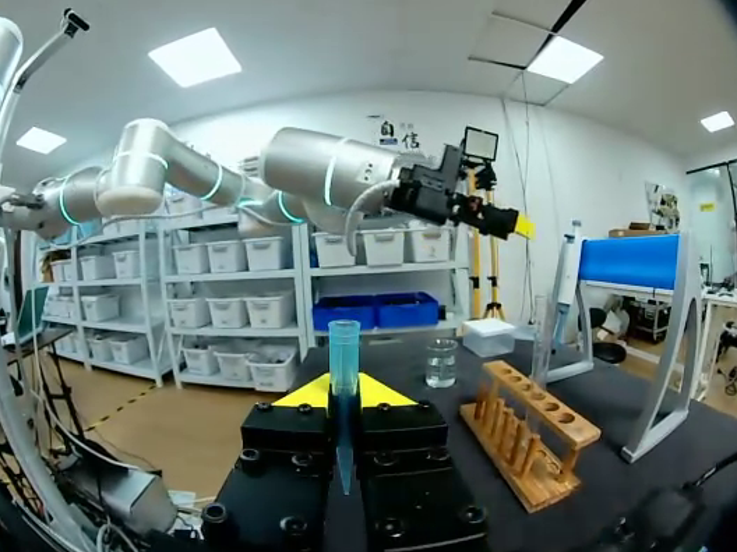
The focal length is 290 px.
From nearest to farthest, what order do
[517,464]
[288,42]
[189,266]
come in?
[517,464], [288,42], [189,266]

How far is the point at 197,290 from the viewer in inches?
95.48

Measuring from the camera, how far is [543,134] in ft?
8.146

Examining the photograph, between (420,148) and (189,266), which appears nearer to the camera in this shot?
(189,266)

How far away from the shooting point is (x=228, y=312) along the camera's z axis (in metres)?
1.976

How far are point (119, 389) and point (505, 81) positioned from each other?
14.831 feet

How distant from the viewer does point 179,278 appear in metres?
1.960

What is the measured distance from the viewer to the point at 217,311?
197.7 centimetres

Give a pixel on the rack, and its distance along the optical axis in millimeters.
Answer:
(532, 430), 303 millimeters

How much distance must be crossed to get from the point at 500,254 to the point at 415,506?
274.3 cm

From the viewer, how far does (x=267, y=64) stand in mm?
1828

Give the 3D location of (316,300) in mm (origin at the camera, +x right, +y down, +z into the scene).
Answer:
(-424, 199, 2367)

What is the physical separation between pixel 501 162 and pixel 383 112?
1.224 m

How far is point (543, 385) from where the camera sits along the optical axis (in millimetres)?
284

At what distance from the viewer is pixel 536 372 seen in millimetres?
283

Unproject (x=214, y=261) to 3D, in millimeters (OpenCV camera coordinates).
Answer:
(-1161, -108, 2009)

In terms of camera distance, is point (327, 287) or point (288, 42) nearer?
point (288, 42)

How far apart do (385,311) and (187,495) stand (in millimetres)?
1592
